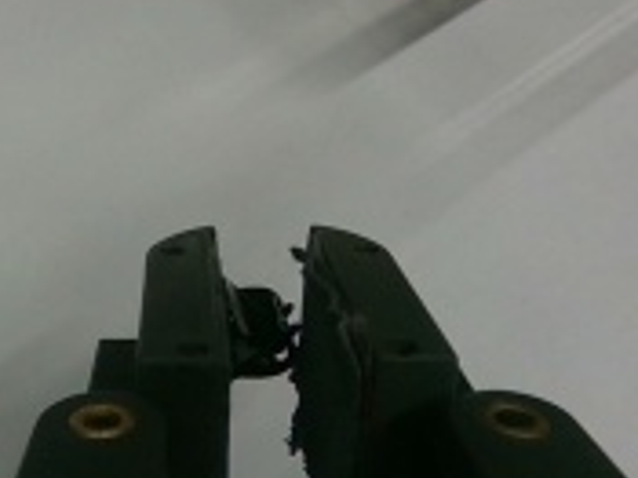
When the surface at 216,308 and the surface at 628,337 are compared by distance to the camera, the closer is the surface at 216,308.
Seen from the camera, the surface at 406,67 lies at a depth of two hundred three millimetres.
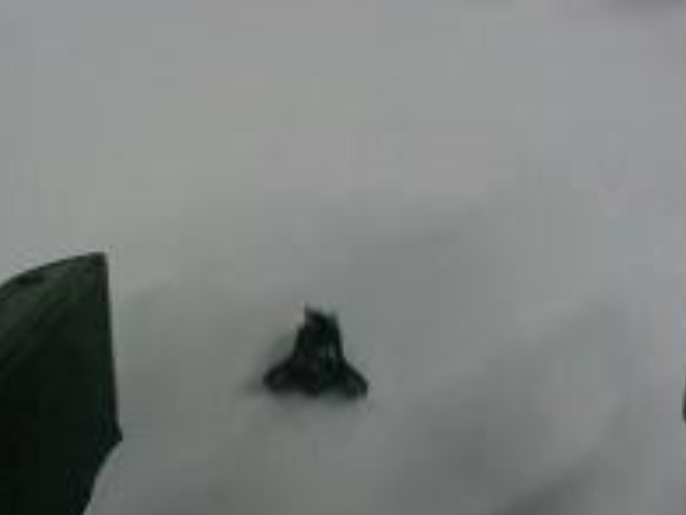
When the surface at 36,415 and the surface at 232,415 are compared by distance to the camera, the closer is the surface at 36,415.
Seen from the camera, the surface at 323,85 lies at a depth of one hundred sixty-five millimetres.
